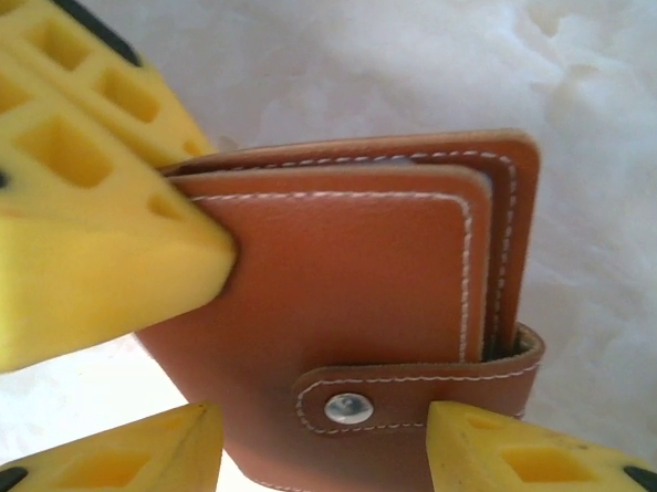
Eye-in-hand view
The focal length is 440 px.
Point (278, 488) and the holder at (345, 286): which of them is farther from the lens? point (278, 488)
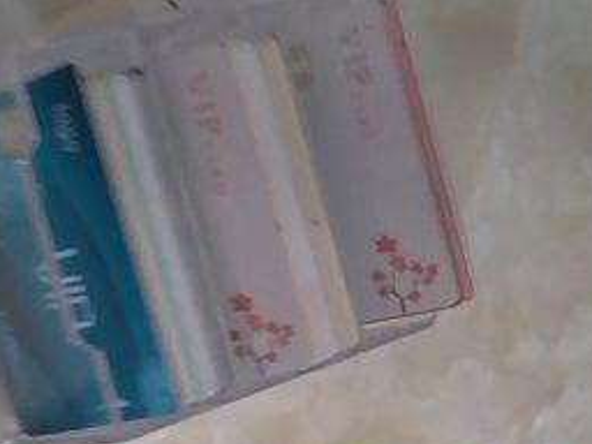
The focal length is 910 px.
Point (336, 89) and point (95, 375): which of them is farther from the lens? point (336, 89)
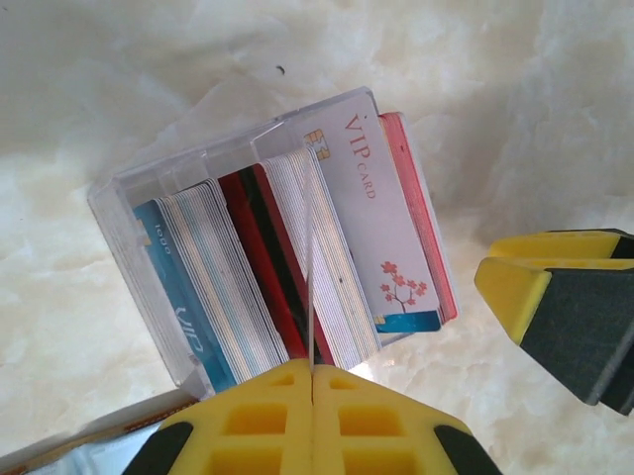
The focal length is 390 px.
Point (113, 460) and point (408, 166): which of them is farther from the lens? point (113, 460)
